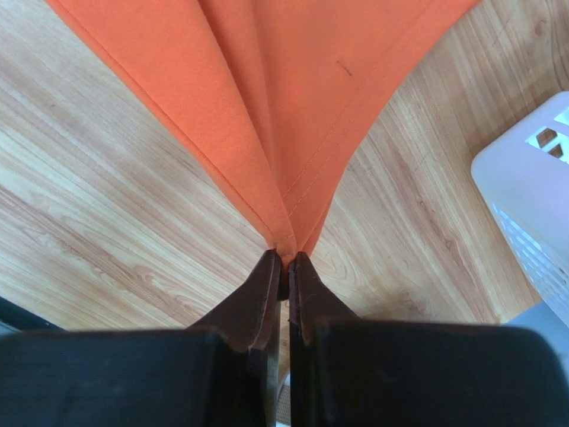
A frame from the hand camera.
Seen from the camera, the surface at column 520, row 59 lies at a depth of 23.8 cm.
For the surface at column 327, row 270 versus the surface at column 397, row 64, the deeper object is the surface at column 327, row 270.
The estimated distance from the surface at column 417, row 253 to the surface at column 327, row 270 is 7.6 cm.
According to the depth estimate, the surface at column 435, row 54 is 22.5 cm from the camera.
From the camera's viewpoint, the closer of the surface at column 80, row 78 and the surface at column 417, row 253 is the surface at column 80, row 78.
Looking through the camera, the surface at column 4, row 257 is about 23.3 cm away.
